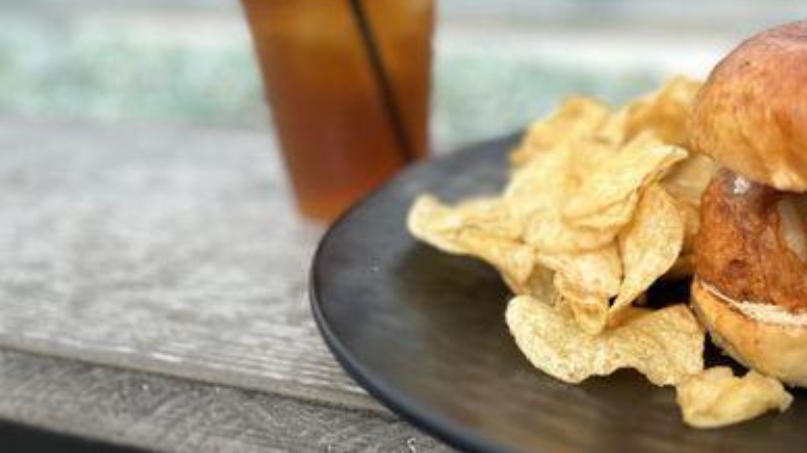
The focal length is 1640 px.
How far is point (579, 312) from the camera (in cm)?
51.7
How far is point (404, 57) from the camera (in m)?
0.714
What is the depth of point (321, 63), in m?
0.694
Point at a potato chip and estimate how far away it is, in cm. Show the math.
Position in the image: (612, 348)
Edge pixels: (512, 335), (701, 350)
Apparent size = √((701 − 512)² + (350 − 335)²) = 190 px
True size ≈ 5.9 cm
Distance from the camera = focal length × true size / apparent size = 1640 × 5.9 / 190 = 50.9 cm
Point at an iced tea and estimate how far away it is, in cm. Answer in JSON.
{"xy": [335, 55], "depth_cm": 69.4}
